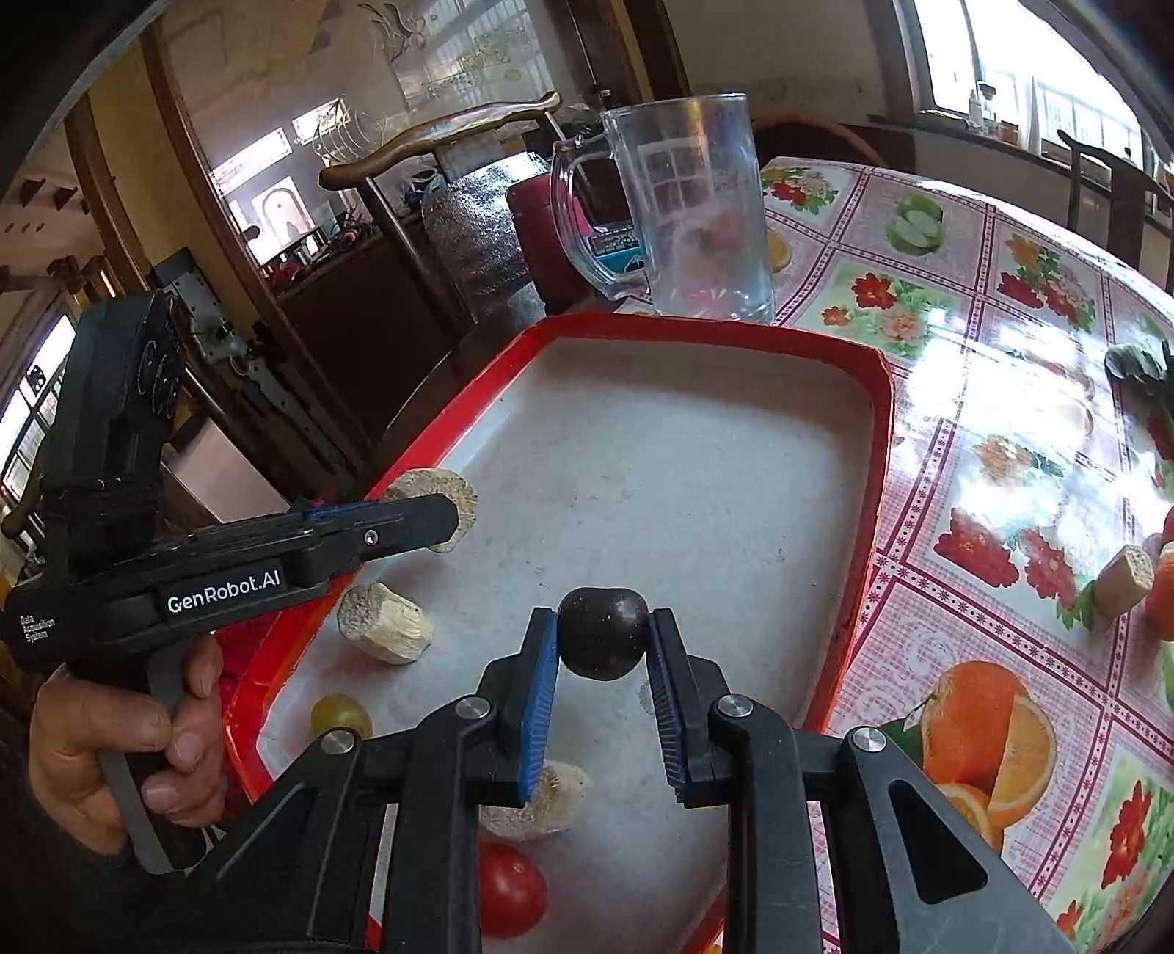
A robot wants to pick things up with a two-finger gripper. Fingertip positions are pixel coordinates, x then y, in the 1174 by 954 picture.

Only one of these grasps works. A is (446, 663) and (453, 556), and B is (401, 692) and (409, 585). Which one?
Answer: B

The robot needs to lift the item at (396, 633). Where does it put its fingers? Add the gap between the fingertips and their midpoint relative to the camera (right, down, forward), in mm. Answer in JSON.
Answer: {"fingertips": [[368, 684], [432, 585]], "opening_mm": 51, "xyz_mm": [-82, 53, 168]}

